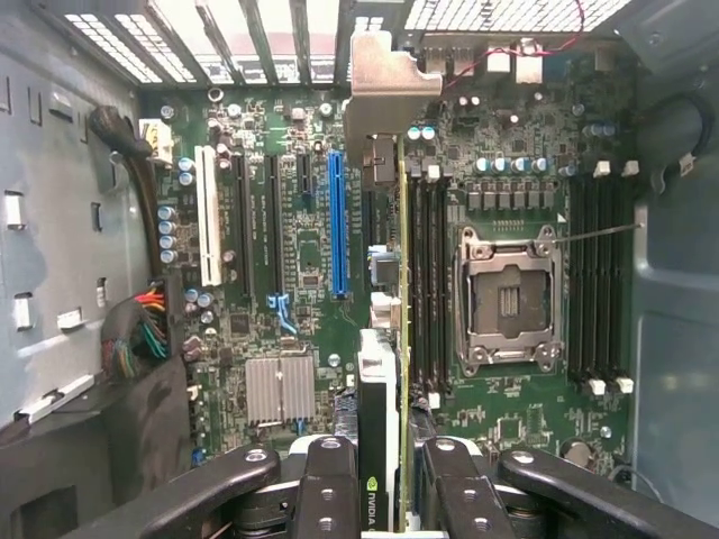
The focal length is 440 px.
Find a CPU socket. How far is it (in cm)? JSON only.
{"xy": [508, 294], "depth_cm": 30.3}
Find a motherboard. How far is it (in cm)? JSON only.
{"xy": [278, 241], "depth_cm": 28.9}
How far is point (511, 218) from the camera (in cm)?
30.0
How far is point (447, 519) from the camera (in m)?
0.08
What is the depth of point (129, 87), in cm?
26.3
